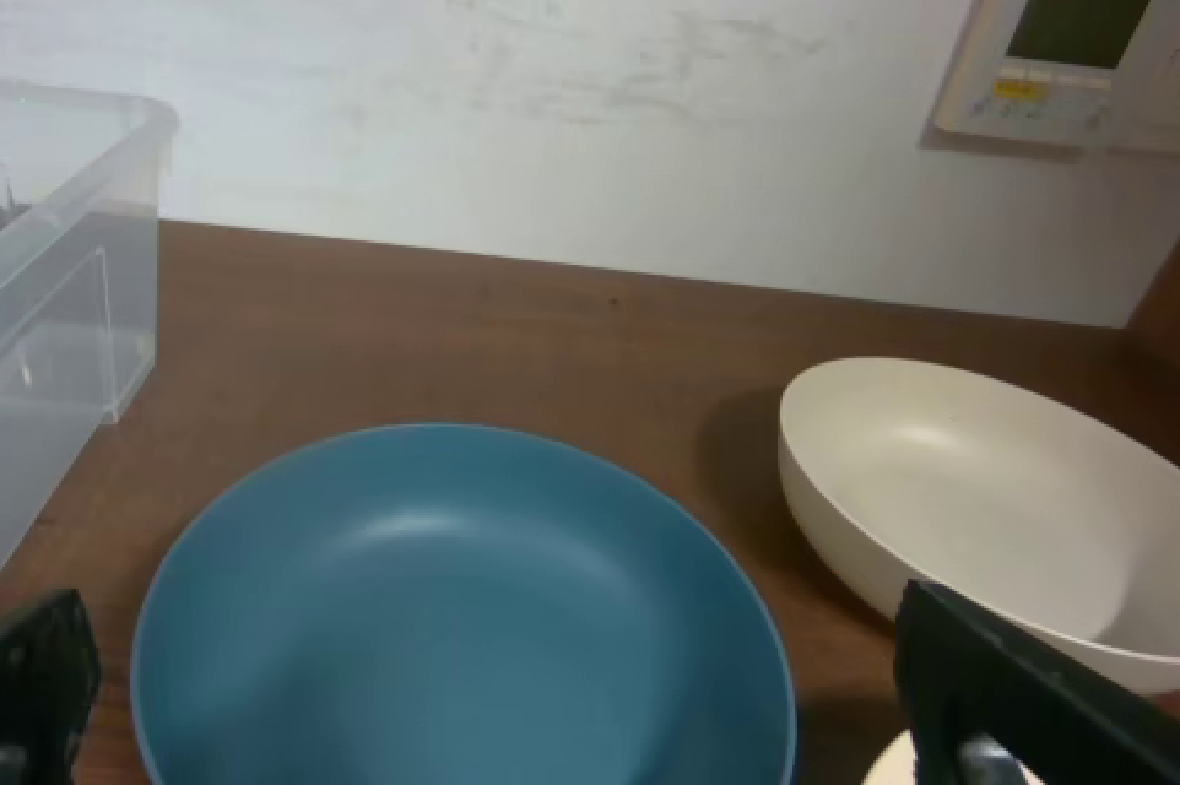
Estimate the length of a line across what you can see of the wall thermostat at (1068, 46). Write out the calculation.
Real size ~ 14.0 cm
Endpoints: (967, 35), (1164, 58)
Size in pixels = sqrt((1164 - 967)**2 + (58 - 35)**2) = 198 px
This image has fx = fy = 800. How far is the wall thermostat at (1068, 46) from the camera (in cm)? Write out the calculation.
Distance from the camera = focal length * real size / size in pixels = 800 * 14.0 / 198 = 56.6 cm
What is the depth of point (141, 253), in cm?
37.8
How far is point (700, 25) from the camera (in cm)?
54.2
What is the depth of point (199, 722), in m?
0.247
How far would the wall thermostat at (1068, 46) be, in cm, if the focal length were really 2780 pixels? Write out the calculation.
Distance from the camera = focal length * real size / size in pixels = 2780 * 14.0 / 198 = 196.6 cm
